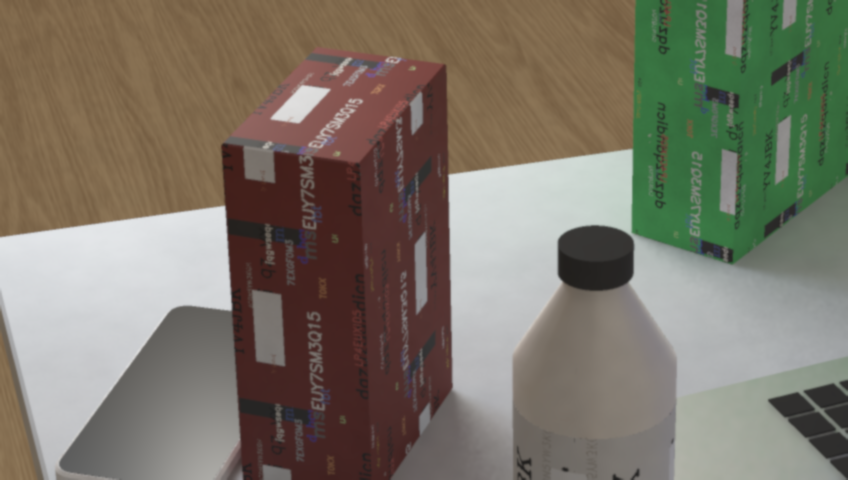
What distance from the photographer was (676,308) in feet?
4.334

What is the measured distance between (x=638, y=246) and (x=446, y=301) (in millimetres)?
185

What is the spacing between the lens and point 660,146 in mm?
1356

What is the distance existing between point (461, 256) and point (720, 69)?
6.72 inches

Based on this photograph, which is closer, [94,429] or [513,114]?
[94,429]

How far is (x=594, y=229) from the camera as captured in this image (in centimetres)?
103.2

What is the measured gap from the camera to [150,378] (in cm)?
125.6

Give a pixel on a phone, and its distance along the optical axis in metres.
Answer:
[166,408], 1.232 metres

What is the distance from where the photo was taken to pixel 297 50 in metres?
3.342

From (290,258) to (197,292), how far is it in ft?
0.757

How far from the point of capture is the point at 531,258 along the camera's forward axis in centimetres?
137.0

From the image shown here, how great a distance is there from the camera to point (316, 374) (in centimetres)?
114.7

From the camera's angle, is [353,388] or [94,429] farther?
[94,429]

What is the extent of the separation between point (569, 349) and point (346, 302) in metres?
0.138

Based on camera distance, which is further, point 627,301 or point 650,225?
point 650,225

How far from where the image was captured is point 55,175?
3045mm

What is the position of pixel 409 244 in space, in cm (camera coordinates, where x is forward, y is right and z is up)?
(116.5, -0.6, -0.2)

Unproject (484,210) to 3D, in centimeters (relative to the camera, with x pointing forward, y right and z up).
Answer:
(141.9, 3.3, 1.6)
